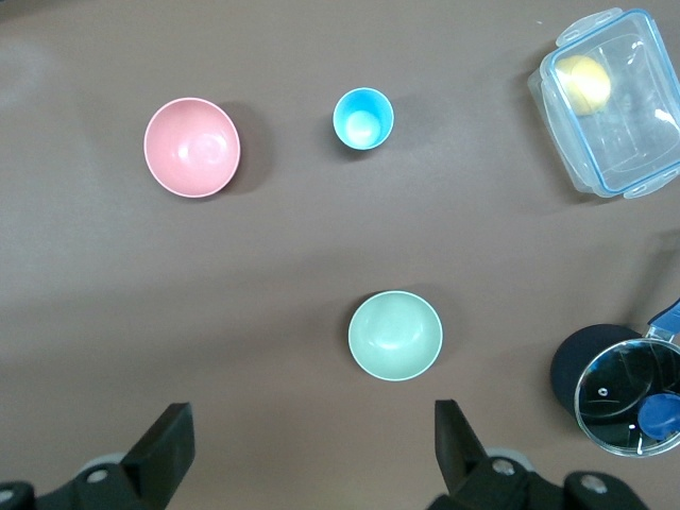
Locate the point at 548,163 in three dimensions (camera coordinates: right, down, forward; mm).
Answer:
(301, -137, 597)

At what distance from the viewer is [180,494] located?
27.32 inches

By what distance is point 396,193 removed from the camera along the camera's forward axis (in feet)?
2.016

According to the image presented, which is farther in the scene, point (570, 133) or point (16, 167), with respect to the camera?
point (16, 167)

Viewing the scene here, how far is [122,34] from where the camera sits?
599mm

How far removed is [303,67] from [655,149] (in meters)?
0.507

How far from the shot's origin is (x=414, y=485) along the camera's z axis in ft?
2.225

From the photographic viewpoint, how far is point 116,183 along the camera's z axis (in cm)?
63.0

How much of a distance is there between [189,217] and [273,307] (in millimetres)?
190

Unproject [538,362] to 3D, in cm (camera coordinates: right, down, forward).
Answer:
(30.6, 16.6, 64.1)

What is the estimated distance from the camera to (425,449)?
26.35 inches

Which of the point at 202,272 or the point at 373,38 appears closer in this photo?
the point at 373,38

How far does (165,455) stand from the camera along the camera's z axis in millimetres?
125

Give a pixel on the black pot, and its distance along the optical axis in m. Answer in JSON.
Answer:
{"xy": [601, 374], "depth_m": 0.566}

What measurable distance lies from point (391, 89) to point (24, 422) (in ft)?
2.647

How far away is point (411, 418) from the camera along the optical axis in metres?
0.663

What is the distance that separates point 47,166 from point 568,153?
77.3 cm

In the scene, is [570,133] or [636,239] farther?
[636,239]
